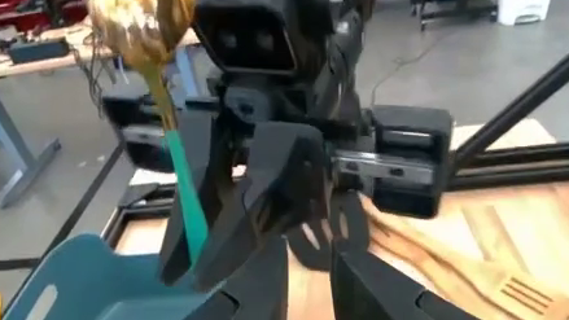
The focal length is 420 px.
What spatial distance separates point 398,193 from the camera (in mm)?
201

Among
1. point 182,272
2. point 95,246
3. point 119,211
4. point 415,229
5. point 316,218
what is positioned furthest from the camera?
point 119,211

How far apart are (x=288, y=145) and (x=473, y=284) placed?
0.407m

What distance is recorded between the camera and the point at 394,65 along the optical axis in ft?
10.597

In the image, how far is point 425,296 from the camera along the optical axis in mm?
72

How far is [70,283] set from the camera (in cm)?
48.5

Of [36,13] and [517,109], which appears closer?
[517,109]

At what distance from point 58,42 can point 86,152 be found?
1.098 metres

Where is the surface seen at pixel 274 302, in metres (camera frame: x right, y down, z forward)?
(-0.002, 0.024, 0.069)

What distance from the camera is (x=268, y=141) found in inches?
7.26

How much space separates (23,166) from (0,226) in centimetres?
52.7

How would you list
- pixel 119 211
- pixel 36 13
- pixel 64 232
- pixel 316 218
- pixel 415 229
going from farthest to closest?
pixel 36 13 → pixel 64 232 → pixel 119 211 → pixel 415 229 → pixel 316 218

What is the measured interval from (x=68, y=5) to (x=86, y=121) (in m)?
0.915

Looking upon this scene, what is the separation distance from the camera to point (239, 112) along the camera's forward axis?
0.213 meters

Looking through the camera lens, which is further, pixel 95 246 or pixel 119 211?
pixel 119 211

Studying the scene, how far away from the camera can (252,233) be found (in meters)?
0.175

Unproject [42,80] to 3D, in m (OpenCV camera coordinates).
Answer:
(-2.440, -0.792, 4.179)

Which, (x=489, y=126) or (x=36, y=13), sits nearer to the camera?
(x=489, y=126)

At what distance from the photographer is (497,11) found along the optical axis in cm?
364.0

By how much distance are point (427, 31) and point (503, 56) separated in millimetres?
799

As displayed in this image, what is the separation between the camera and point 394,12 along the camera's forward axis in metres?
4.290

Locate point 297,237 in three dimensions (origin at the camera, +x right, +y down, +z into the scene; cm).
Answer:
(1.8, 10.9, 57.9)

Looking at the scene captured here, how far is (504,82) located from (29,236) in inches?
117.48
